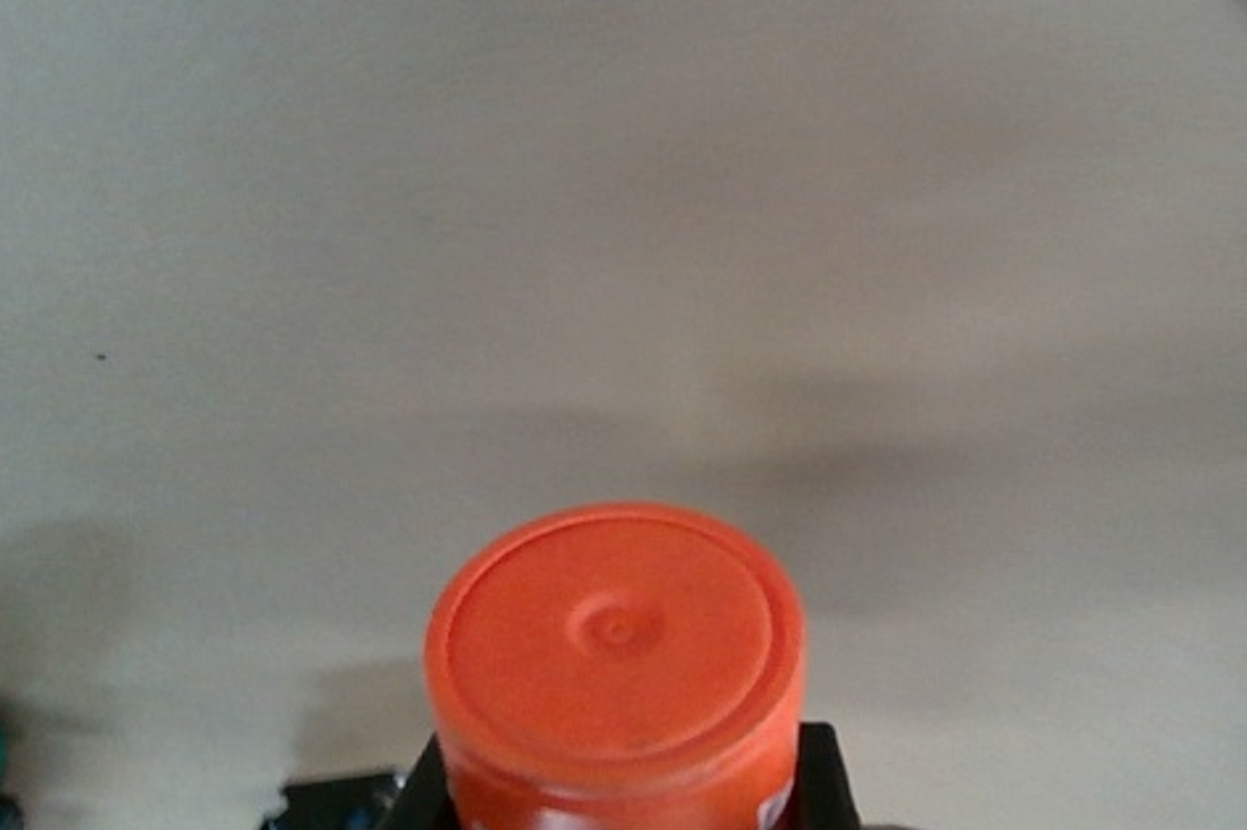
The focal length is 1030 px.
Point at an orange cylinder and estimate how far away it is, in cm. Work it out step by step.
Location: (612, 657)
Edges: (446, 758), (794, 758)
Size in the image = 794 - 446 = 348 px
Real size ≈ 4.0 cm
Distance from the camera = focal length * real size / size in the image = 1030 * 4.0 / 348 = 11.8 cm
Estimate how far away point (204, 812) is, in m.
0.255
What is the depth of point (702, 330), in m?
0.164
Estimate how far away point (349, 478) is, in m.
0.188
